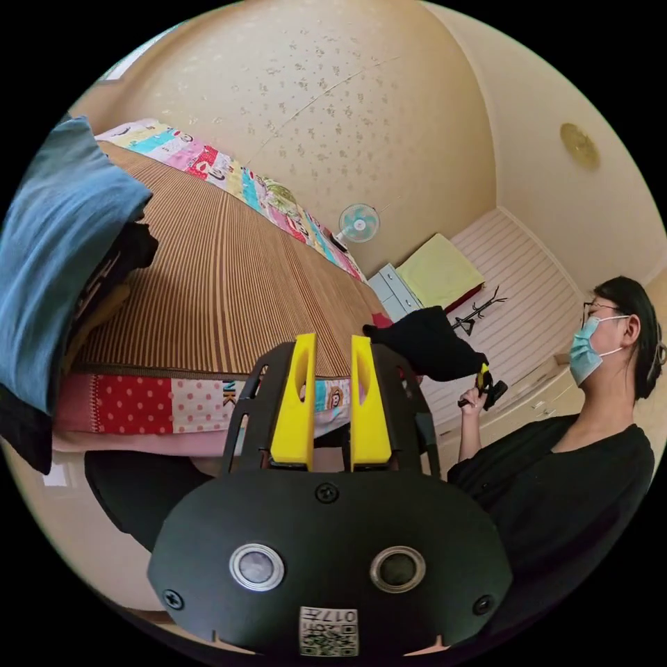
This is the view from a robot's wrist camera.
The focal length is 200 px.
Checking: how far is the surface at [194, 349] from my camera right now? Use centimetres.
Approximately 32.0 cm.
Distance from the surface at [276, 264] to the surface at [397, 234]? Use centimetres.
Approximately 245.7 cm.
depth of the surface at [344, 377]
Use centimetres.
Approximately 67.8 cm.
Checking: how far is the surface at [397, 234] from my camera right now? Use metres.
Approximately 2.560 m.
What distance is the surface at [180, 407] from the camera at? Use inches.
Approximately 10.1 in.
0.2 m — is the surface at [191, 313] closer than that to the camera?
Nope.
